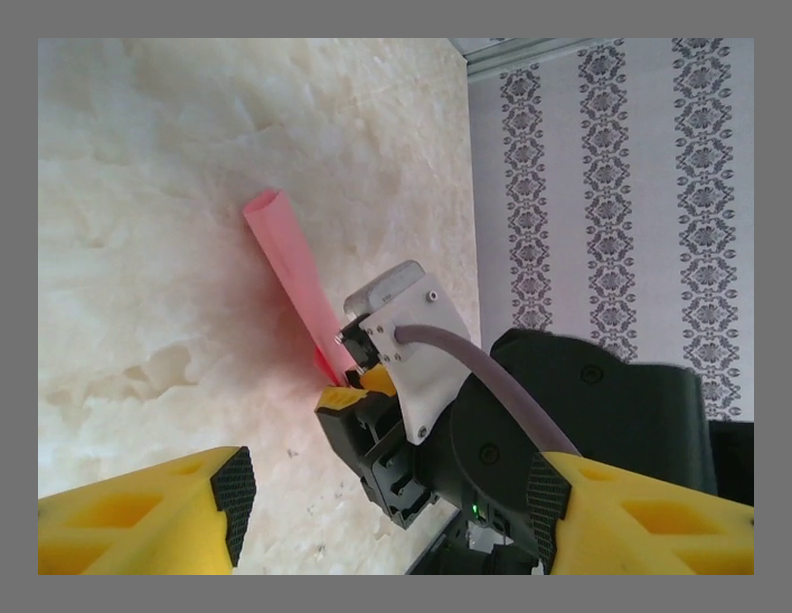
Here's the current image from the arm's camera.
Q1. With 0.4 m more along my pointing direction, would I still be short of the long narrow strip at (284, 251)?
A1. nope

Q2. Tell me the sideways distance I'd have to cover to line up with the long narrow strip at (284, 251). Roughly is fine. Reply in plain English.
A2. 0.08 m left.

